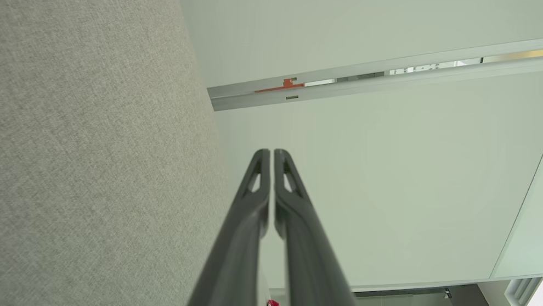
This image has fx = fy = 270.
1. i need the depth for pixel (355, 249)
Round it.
106 centimetres
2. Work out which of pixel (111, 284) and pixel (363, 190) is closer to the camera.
pixel (111, 284)
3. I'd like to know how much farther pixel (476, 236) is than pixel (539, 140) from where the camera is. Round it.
22 centimetres
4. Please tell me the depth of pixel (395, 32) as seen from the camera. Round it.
64 centimetres
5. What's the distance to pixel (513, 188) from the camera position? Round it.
86 centimetres
